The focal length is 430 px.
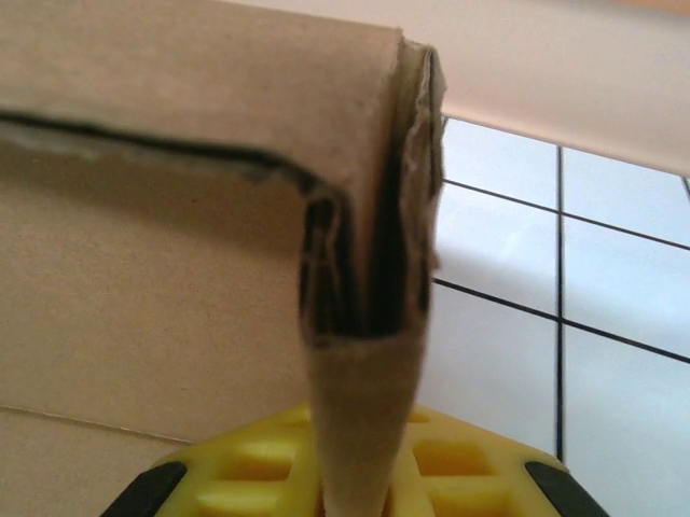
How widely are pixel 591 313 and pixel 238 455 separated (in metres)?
0.23

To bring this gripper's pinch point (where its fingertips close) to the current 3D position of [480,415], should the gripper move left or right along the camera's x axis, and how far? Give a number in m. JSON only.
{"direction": "right", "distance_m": 0.059}

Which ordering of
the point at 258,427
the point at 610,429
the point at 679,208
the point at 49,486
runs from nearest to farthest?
the point at 258,427 → the point at 49,486 → the point at 610,429 → the point at 679,208

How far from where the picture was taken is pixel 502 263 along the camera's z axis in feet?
0.85

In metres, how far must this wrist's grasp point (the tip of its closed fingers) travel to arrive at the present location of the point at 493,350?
0.14

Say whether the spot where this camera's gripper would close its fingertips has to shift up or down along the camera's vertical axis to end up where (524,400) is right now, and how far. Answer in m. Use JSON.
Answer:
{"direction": "down", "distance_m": 0.030}

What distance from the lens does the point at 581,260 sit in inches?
10.50

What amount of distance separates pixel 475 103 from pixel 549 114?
0.214 ft

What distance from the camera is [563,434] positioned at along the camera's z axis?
0.19 meters

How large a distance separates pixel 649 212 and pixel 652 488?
0.684 feet

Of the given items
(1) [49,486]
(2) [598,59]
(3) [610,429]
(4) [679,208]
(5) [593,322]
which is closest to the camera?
(1) [49,486]

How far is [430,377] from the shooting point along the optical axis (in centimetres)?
20.1

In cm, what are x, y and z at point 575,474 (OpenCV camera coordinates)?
(9.6, 8.8, 17.6)

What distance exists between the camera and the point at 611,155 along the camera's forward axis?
1.220ft

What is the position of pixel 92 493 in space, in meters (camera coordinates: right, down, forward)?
(-0.090, 0.083, 0.151)

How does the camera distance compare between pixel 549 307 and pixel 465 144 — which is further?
pixel 465 144

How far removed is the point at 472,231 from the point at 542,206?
6.6cm

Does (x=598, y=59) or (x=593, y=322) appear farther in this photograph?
(x=598, y=59)

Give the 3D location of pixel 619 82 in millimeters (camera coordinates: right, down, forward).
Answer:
(228, -150, 350)

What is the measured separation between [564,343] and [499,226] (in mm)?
90

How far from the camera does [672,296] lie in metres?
0.25

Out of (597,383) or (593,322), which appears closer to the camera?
(597,383)

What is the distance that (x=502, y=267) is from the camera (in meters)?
0.26

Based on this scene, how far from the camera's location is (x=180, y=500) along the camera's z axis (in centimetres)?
5.6

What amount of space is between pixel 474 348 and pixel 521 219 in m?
0.12

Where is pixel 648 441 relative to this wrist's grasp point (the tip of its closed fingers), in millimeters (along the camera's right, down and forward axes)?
(134, 45, 96)

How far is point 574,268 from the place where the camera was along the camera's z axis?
26.1 cm
